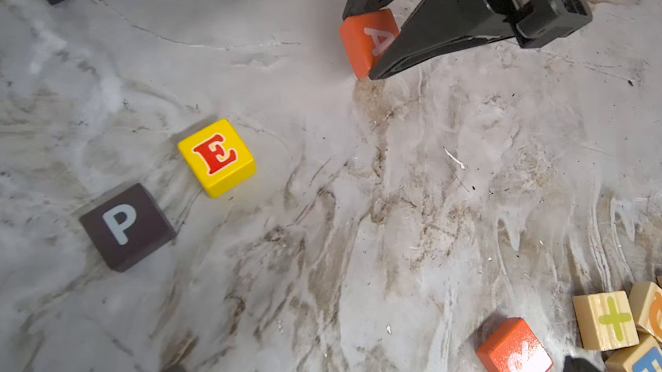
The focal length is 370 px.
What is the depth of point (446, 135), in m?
0.26
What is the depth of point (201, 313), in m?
0.19
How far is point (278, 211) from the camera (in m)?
0.21
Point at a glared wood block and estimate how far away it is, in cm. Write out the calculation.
Position in the image: (604, 315)
Edge pixels: (578, 325), (632, 315)
Size in pixels = sqrt((632 - 578)**2 + (325 - 315)**2) = 55 px
Physical size ~ 3.4 cm
Distance from the camera = focal length * physical size / size in pixels = 370 * 3.4 / 55 = 22.9 cm
